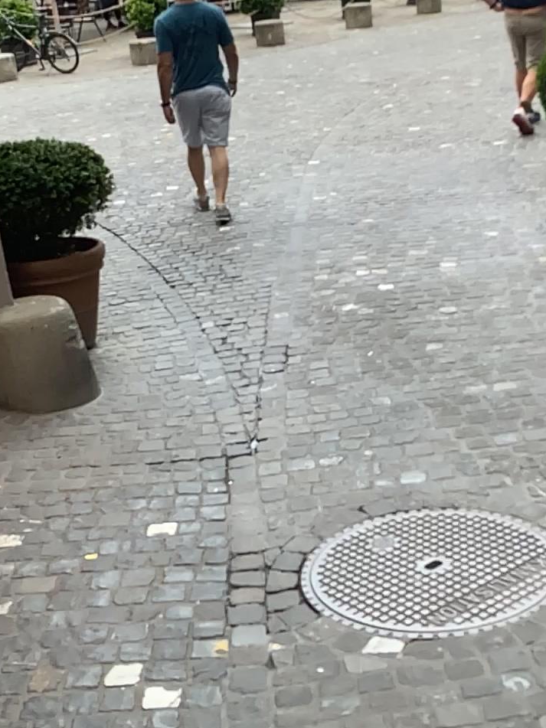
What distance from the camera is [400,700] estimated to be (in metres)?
2.80

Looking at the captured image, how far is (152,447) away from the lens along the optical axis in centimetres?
443

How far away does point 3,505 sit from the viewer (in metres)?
4.01

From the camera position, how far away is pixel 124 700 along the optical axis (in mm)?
2910

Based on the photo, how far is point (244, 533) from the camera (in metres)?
3.71

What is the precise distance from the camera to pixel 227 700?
2.88 metres

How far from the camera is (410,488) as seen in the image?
387 centimetres

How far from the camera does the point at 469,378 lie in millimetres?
4685

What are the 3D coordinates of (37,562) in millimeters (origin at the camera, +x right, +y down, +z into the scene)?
(-684, 576, 3608)

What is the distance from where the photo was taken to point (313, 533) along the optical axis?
3.66 metres
